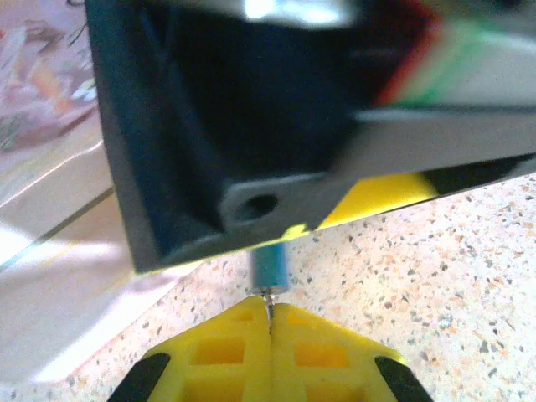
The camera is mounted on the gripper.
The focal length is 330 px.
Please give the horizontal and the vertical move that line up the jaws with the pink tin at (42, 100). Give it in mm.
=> The move is 77 millimeters left and 54 millimeters up.
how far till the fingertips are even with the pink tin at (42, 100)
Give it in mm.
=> Around 41 millimeters forward.
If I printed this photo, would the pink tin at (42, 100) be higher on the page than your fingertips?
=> Yes.
